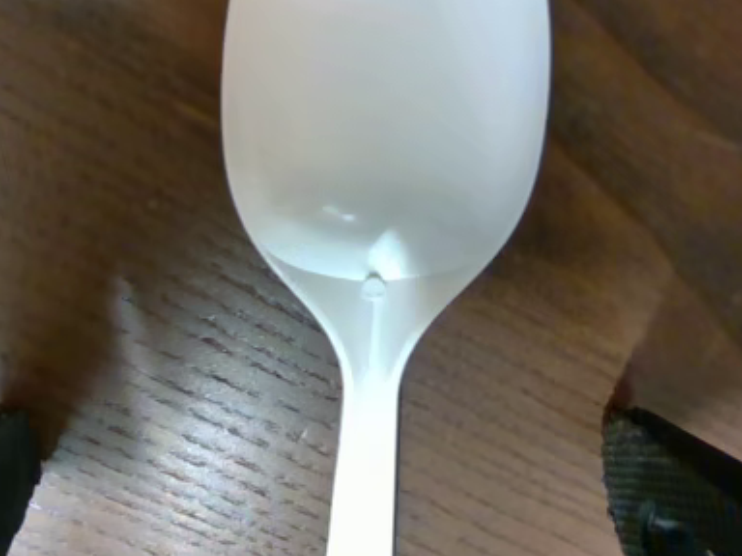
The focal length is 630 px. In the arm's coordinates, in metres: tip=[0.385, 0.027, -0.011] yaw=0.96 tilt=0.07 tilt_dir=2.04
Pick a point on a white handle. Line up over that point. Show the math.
White handle: pixel (366, 477)
Spot straight below the gripper: (308, 428)
Error right in the picture ≈ 0.009 m
Error up in the picture ≈ -0.009 m
Picture right, in the arm's axes = (cos(yaw), sin(yaw)) = (cos(0.96), sin(0.96)) = (0.574, 0.819)
Picture up, in the arm's axes = (-sin(yaw), cos(yaw)) = (-0.819, 0.574)
Move = error right * picture right + error up * picture up = 0.009 * (0.574, 0.819) + (-0.009) * (-0.819, 0.574) = (0.013, 0.002) m
Target = tip + move = (0.385, 0.027) + (0.013, 0.002) = (0.398, 0.029) m
Length of the move = sqrt(0.013^2 + 0.002^2) = 0.013 m
Lined up already (within 0.02 m)? 0.013 < 0.02, so yes
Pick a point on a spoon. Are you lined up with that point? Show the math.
Spoon: pixel (387, 66)
Spot straight below the gripper: (308, 428)
Error right in the picture ≈ 0.008 m
Error up in the picture ≈ 0.057 m
Picture right, in the arm's axes = (cos(yaw), sin(yaw)) = (cos(0.96), sin(0.96)) = (0.574, 0.819)
Picture up, in the arm's axes = (-sin(yaw), cos(yaw)) = (-0.819, 0.574)
Move = error right * picture right + error up * picture up = 0.008 * (0.574, 0.819) + 0.057 * (-0.819, 0.574) = (-0.042, 0.039) m
Target = tip + move = (0.385, 0.027) + (-0.042, 0.039) = (0.343, 0.066) m
Length of the move = sqrt((-0.042)^2 + 0.039^2) = 0.057 m
Lined up (within 0.02 m)? 0.057 >= 0.02, so no
